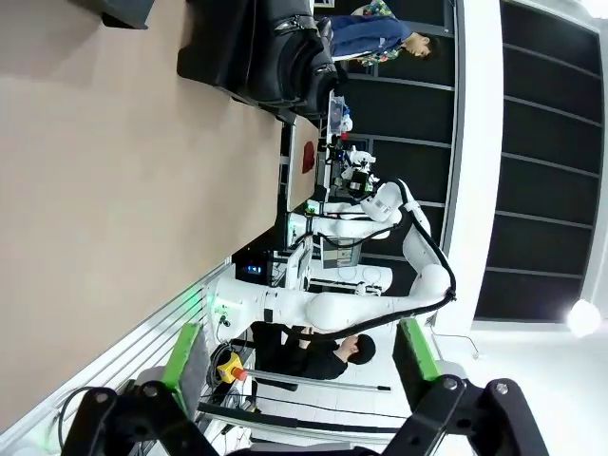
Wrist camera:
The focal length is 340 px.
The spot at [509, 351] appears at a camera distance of 4.1 m.
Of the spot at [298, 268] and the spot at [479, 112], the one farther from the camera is the spot at [479, 112].
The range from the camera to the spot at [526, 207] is 4.3 m.
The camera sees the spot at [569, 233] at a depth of 4.3 m.
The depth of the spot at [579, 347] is 3.9 m.
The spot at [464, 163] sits 4.3 m from the camera.
